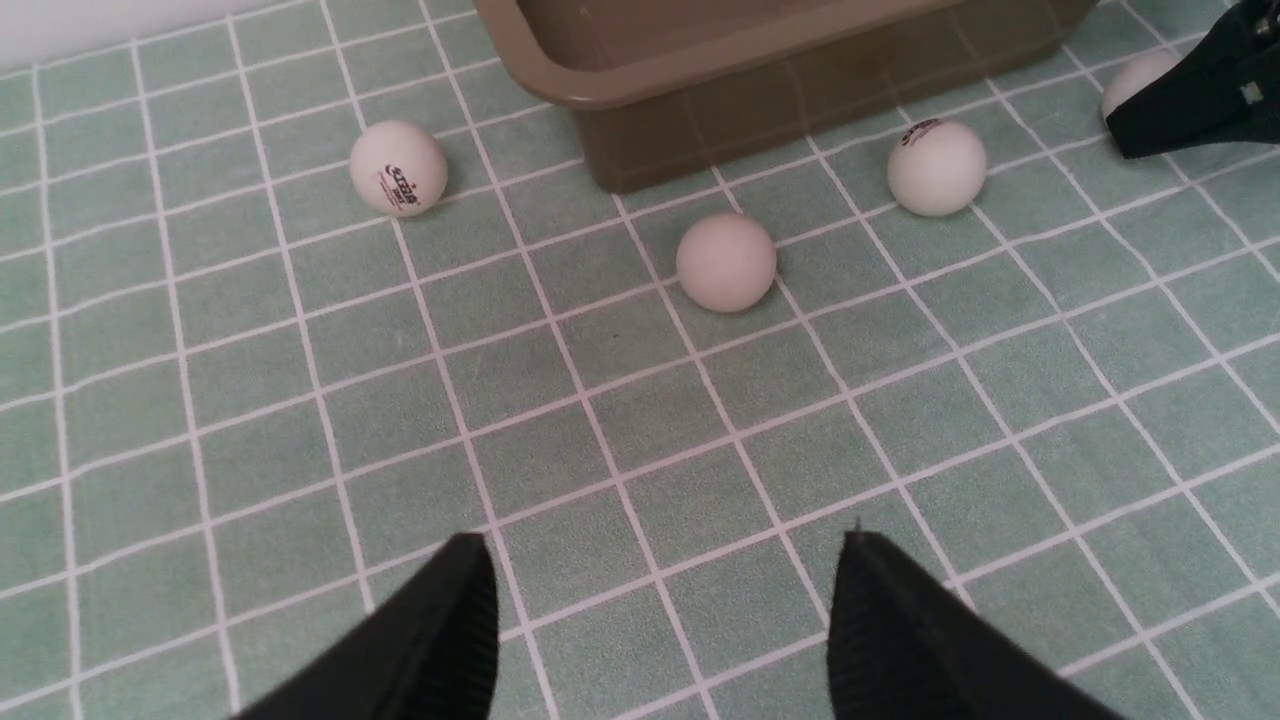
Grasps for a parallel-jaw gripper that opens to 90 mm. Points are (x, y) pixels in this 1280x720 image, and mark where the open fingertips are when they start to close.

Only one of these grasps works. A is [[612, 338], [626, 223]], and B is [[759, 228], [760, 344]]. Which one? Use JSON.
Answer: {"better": "B", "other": "misses"}

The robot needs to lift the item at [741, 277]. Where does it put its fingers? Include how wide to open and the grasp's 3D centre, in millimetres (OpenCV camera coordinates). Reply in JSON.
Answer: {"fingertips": [[650, 275], [798, 289]], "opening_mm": 60, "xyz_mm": [33, -37, 369]}

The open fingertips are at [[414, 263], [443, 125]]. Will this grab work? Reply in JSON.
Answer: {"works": true}

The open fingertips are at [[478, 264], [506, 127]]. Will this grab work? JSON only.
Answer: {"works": false, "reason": "misses"}

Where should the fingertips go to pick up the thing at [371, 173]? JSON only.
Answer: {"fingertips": [[313, 182], [503, 198]]}

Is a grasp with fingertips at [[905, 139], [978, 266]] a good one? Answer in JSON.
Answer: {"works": false, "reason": "blocked"}

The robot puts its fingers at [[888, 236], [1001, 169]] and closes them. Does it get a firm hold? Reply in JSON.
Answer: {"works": true}

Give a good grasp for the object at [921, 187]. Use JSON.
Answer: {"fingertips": [[848, 215], [1003, 155]]}

